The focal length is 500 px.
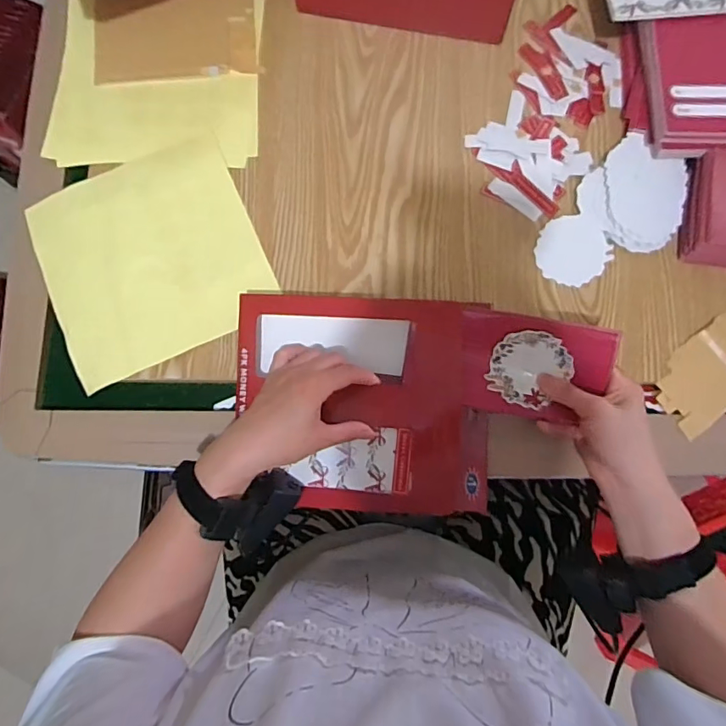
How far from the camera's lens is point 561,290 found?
0.48m

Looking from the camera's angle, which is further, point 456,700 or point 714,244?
point 714,244

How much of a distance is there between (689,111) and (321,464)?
456mm

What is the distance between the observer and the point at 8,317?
1.549 feet

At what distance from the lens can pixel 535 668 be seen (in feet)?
1.00

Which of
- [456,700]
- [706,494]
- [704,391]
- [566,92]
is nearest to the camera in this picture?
[456,700]

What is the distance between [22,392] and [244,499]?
23.3cm

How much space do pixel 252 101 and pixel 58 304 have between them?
279mm

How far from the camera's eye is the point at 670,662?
1.222 ft

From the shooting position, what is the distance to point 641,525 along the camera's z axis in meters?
0.37

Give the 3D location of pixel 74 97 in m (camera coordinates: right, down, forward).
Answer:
(-0.298, -0.274, 0.516)

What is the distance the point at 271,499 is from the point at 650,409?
1.171 feet

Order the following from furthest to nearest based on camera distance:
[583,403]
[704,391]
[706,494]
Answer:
[706,494] → [704,391] → [583,403]

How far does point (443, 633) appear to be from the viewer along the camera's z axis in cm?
34.0

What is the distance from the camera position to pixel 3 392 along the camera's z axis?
1.489ft

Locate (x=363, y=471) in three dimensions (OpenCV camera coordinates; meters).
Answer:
(0.000, 0.095, 0.435)

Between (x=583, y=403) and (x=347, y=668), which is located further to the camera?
(x=583, y=403)

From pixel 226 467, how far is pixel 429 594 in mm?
203

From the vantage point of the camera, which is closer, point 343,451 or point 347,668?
point 347,668

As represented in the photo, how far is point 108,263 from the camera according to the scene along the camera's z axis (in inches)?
18.79

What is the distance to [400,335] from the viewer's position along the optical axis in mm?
457

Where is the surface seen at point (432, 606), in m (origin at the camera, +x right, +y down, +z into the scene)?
(0.054, 0.189, 0.387)

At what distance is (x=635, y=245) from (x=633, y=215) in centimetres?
3.0
